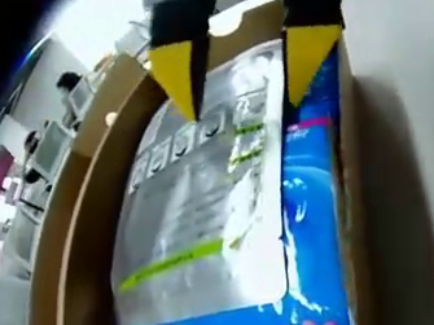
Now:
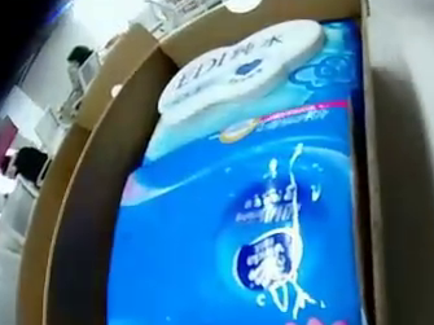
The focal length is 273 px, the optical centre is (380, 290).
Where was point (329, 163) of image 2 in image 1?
[312, 180]
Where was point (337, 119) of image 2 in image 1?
[318, 138]
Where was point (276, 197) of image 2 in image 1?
moved
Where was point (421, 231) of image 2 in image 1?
[410, 236]
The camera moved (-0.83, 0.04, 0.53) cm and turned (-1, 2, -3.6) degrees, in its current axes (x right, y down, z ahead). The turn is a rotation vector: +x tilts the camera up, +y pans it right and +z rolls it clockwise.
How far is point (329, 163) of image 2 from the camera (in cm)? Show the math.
Same point in image 1: (312, 180)
Lens distortion: too large to triangulate
Depth by eye ≈ 8.0 cm
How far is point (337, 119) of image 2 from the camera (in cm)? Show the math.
Same point in image 1: (318, 138)
Lens distortion: too large to triangulate
Depth by eye ≈ 8.4 cm
